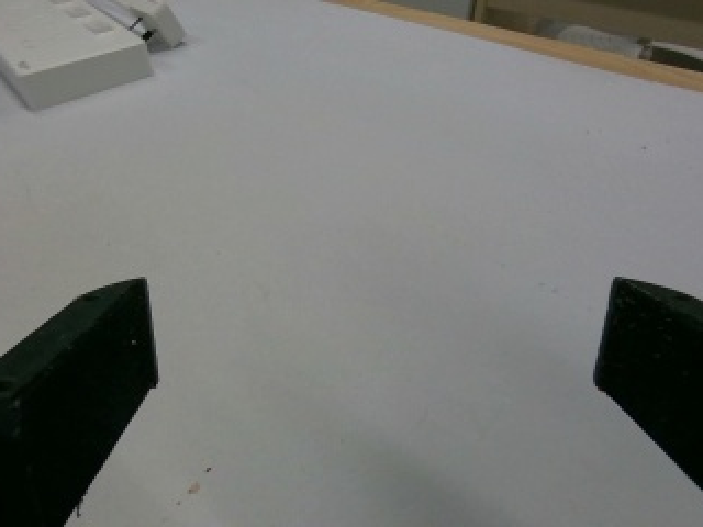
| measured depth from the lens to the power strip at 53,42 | 0.321 meters |
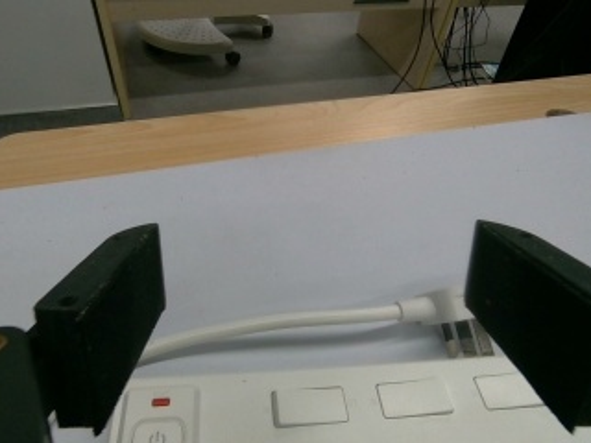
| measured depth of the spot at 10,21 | 0.975 meters |
